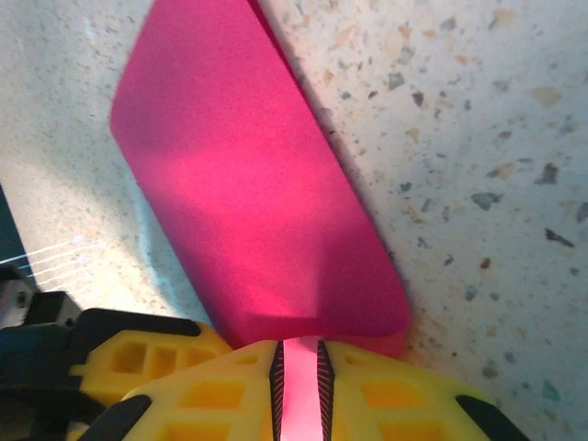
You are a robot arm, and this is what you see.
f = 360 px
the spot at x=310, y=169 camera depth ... 82 mm
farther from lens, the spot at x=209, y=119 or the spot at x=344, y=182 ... the spot at x=209, y=119
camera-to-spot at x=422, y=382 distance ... 66 mm
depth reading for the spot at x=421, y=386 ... 64 mm
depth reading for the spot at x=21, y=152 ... 330 mm
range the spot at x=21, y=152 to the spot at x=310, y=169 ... 362 mm
